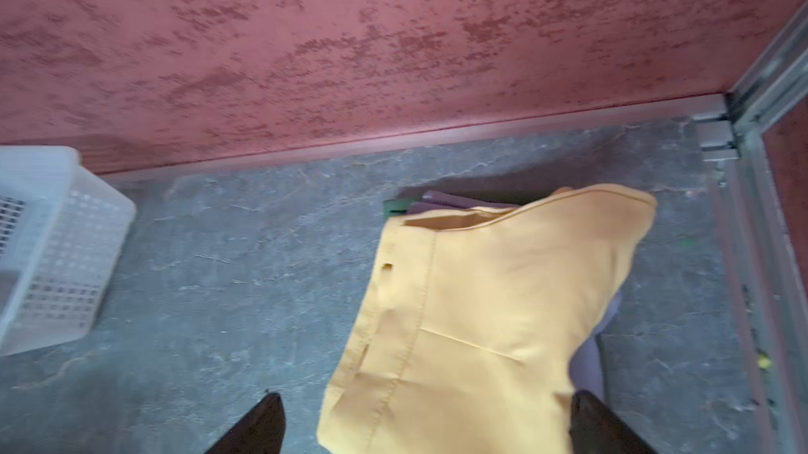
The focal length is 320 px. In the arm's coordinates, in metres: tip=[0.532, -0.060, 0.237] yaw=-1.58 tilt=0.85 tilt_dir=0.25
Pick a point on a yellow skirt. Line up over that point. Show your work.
Yellow skirt: pixel (480, 329)
Where the gripper would land: (481, 383)
Gap right in the image ≈ 0.001 m
Gap up in the image ≈ 0.035 m
Image right, in the arm's axes = (cos(yaw), sin(yaw)) = (cos(-1.58), sin(-1.58)) = (-0.009, -1.000)
Image up, in the arm's axes = (-sin(yaw), cos(yaw)) = (1.000, -0.009)
Move = gap right · image right + gap up · image up = 0.001 · (-0.009, -1.000) + 0.035 · (1.000, -0.009) = (0.035, -0.001) m
New position = tip + move = (0.532, -0.060) + (0.035, -0.001) = (0.567, -0.061) m
Length of the move = √(0.035² + (-0.001)²) = 0.035 m
Lined up before moving (within 0.02 m)? 0.035 ≥ 0.02, so no
